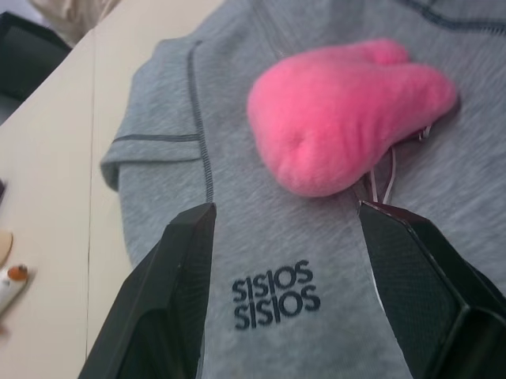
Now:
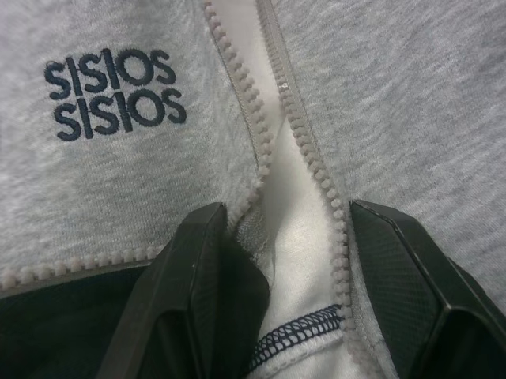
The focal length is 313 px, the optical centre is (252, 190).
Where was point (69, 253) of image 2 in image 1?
out of view
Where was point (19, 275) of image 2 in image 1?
out of view
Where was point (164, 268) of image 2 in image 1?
on the gripper
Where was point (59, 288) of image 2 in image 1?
out of view
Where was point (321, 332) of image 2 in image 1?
out of view
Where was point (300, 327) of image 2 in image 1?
out of view
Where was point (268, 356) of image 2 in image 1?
out of view
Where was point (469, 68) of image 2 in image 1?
out of view
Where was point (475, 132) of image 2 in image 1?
out of view
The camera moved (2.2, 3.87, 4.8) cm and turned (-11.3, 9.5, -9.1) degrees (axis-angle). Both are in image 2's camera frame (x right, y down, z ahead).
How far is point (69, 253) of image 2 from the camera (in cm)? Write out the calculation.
Match in image 1: out of view, so can't triangulate
Depth by eye ≈ 8.6 cm
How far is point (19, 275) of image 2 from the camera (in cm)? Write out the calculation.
Match in image 1: out of view, so can't triangulate
Depth by eye ≈ 8.2 cm
